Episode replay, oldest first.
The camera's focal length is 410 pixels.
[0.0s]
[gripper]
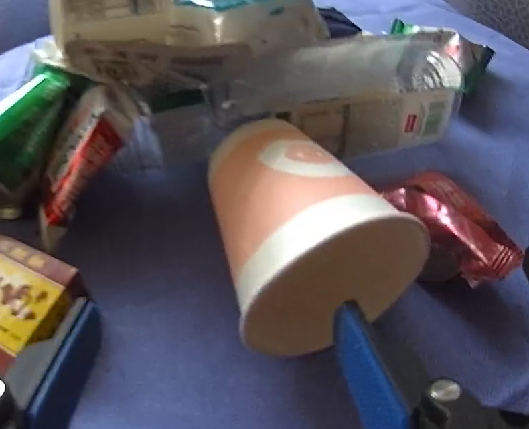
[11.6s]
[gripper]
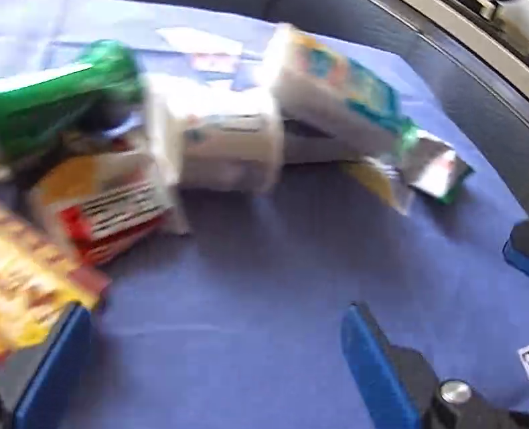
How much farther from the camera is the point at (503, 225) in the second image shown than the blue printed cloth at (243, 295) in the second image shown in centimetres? 15.9 cm
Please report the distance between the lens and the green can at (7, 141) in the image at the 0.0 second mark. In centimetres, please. 17.5 cm
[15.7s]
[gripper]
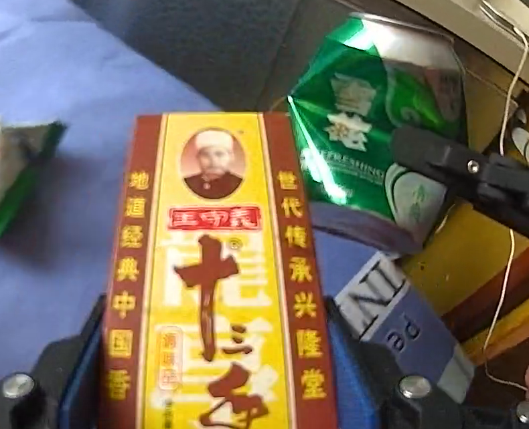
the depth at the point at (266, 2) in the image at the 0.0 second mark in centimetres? 17.8 cm
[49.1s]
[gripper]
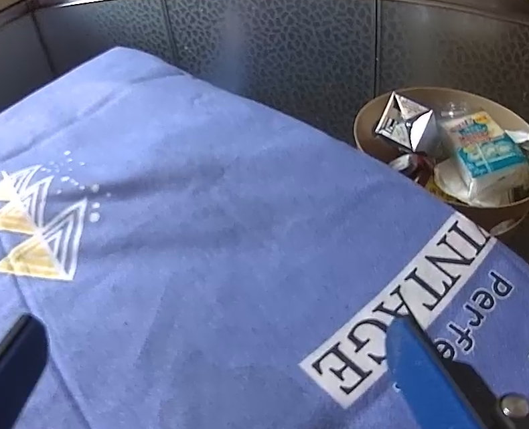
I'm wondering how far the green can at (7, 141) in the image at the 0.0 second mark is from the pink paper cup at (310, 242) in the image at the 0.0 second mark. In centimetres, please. 15.7 cm
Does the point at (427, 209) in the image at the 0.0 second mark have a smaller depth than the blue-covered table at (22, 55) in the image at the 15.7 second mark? Yes
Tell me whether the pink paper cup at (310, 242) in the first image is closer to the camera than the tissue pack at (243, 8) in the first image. Yes
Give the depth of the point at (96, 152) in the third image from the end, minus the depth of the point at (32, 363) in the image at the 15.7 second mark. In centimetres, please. 4.6 cm
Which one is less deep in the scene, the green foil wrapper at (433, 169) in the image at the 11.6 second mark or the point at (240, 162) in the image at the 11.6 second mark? The point at (240, 162) in the image at the 11.6 second mark
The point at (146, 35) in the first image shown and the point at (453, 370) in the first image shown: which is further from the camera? The point at (146, 35) in the first image shown
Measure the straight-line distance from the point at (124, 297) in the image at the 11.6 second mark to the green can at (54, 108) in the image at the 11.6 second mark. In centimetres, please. 10.5 cm
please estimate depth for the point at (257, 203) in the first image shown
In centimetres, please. 14.3 cm
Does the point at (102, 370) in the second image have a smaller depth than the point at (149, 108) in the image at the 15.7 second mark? Yes
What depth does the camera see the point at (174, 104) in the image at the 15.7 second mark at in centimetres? 28.8 cm
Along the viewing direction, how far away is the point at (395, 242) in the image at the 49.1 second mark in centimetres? 25.8 cm
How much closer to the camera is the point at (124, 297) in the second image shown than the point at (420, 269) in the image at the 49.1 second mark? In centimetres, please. 4.5 cm
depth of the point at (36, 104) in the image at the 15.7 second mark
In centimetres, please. 24.3 cm
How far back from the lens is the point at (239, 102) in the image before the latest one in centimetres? 67.5 cm
